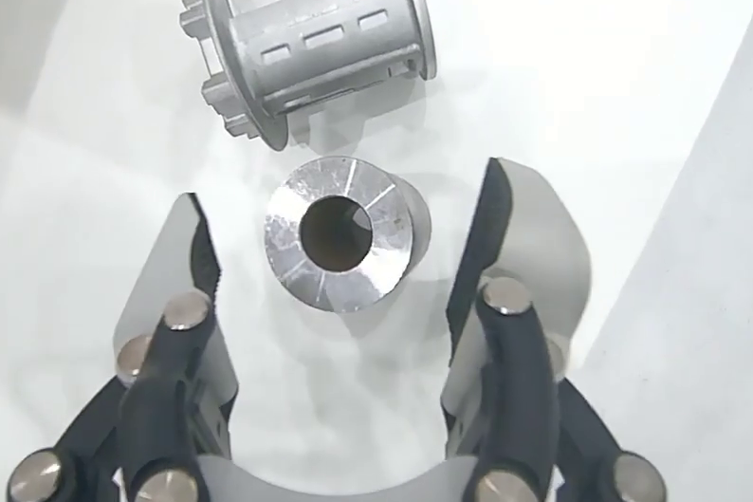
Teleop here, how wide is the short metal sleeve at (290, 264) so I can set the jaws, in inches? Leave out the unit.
1.6
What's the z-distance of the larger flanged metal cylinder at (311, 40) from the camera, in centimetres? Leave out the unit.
12.6
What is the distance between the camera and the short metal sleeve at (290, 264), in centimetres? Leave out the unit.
12.1
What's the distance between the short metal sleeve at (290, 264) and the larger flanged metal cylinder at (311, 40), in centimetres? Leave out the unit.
6.1
